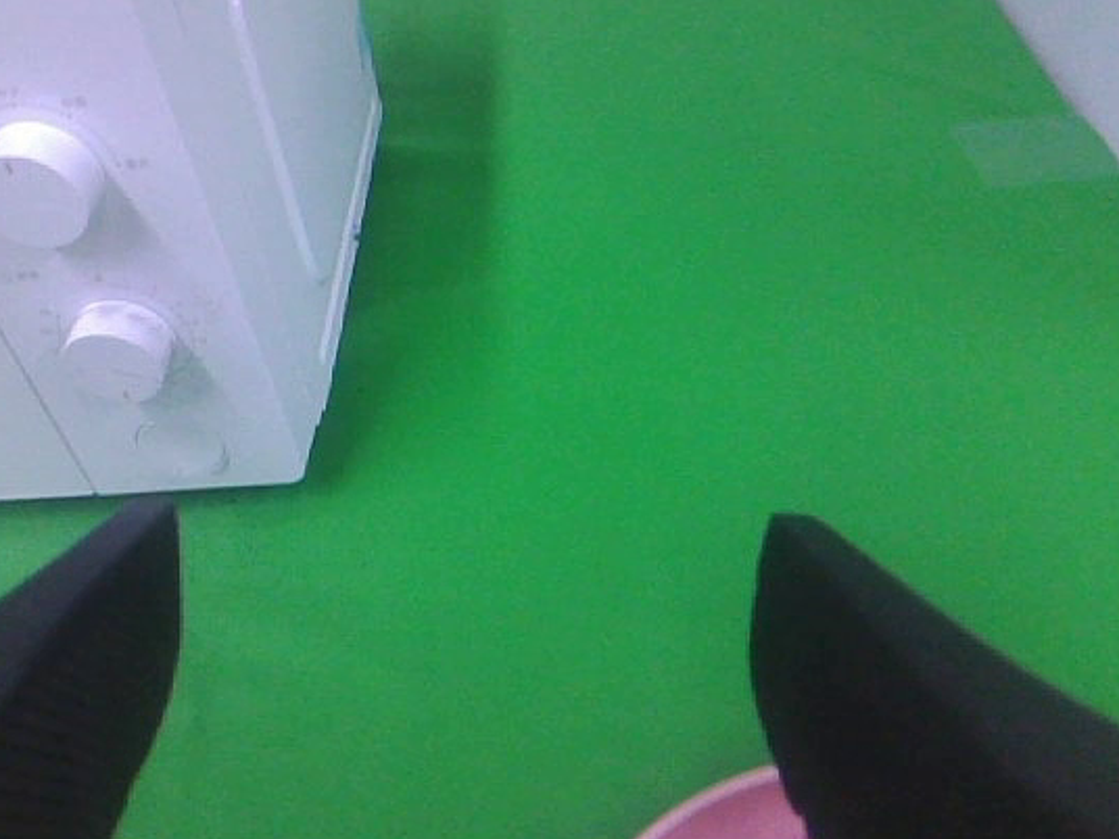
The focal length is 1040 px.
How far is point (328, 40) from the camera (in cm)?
52.2
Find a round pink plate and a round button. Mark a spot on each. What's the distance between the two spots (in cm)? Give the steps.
Round pink plate: pixel (746, 812), depth ≈ 31.5 cm
Round button: pixel (36, 182), depth ≈ 31.8 cm
Gap in the image plane ≈ 28.5 cm
Depth gap = 31.8 - 31.5 = 0.3 cm
Straight-line distance = √(gap in the image plane² + depth gap²) = √(28.5² + 0.3²) = 28.5 cm
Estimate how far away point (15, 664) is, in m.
0.080
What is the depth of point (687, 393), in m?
0.468
